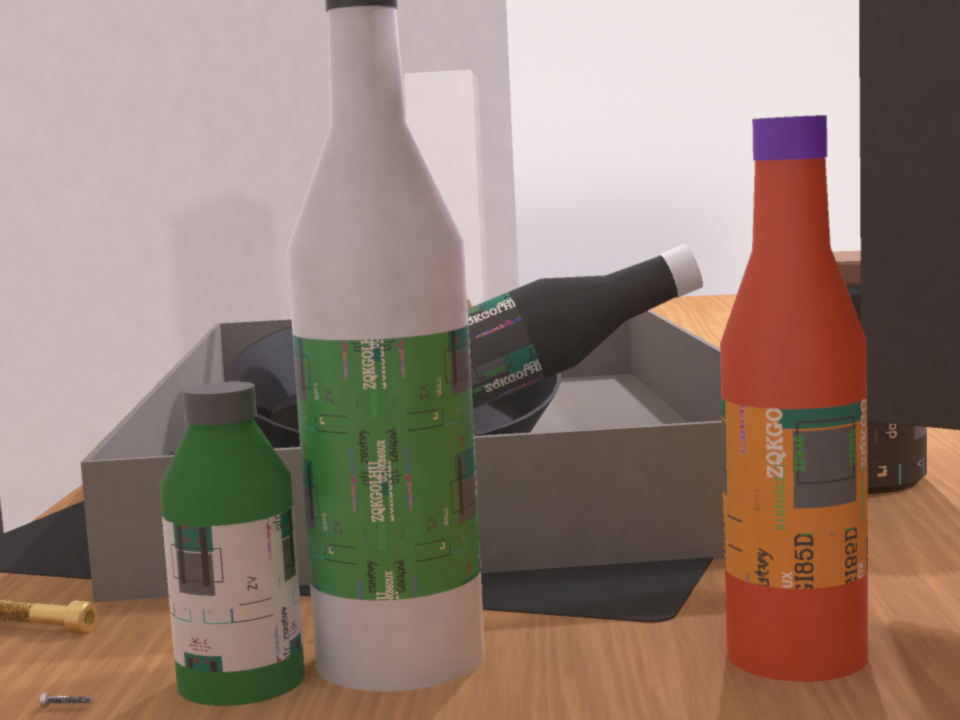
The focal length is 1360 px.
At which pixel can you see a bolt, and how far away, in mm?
(63, 700), 574 mm

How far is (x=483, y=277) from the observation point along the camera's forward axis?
3204 mm

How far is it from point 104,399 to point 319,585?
339.0 centimetres

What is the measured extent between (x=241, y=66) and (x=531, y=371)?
11.993 ft

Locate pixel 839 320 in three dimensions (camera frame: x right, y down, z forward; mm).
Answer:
(145, -16, 549)

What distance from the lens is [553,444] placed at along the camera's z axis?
2.359 ft

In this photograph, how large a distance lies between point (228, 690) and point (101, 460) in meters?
0.19

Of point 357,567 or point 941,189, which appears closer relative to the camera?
point 357,567

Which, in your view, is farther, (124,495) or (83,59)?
(83,59)

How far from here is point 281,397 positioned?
1027 mm

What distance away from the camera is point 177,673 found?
581mm

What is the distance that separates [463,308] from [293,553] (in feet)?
0.42

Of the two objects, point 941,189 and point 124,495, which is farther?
point 124,495

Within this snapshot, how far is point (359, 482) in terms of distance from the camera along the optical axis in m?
0.56

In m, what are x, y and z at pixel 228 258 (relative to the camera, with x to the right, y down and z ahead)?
(-0.788, -0.318, 4.265)

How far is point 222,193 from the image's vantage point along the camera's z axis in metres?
4.23

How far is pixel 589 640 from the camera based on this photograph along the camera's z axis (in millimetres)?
623

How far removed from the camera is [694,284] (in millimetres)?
857
